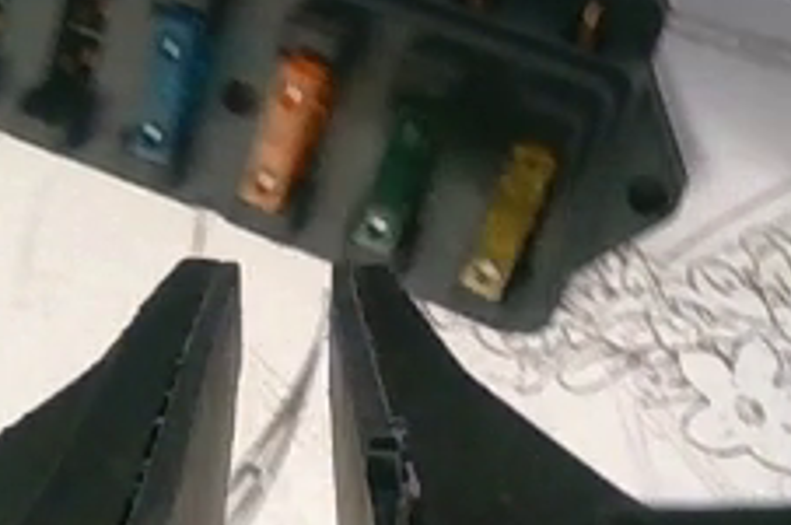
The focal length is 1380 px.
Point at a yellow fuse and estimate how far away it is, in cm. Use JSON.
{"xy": [519, 197], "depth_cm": 16.5}
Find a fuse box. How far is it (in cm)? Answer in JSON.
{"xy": [355, 75], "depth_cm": 17.2}
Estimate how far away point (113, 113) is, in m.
0.185
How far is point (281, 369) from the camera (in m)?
0.221
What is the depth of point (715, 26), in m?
0.185
